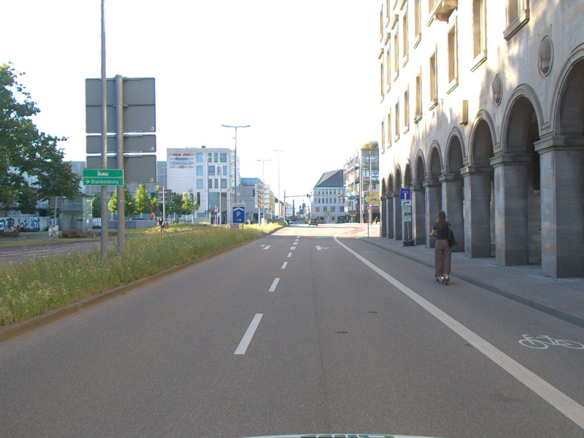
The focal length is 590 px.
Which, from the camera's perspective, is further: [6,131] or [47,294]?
[6,131]

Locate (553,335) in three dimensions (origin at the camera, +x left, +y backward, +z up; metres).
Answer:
(-3.56, -7.90, -1.52)

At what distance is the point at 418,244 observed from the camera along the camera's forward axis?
31.6m

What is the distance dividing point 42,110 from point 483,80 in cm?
4382

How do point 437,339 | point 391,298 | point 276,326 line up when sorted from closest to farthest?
point 437,339 < point 276,326 < point 391,298

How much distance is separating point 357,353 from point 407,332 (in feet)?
4.83

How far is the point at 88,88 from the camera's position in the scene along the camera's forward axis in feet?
56.3

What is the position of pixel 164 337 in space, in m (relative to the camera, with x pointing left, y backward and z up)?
(1.65, -7.72, -1.46)

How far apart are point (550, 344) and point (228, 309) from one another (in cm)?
516

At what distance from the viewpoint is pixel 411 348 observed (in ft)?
23.1

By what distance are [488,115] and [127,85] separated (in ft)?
36.6

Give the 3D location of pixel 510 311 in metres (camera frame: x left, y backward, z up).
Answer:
(-3.77, -10.03, -1.52)

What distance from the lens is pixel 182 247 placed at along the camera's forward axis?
770 inches

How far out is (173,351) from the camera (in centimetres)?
690

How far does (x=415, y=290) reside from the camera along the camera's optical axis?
13.0 meters

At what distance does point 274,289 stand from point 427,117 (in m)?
18.2

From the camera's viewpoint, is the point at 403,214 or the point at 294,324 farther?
the point at 403,214

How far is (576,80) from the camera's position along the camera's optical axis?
13.1 meters

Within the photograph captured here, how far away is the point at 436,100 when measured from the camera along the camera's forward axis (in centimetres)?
2608

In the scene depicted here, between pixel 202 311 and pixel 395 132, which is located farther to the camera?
pixel 395 132

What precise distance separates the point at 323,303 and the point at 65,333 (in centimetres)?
458

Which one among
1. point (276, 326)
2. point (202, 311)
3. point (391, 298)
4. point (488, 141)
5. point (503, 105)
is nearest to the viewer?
point (276, 326)

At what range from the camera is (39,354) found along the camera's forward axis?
21.8 feet
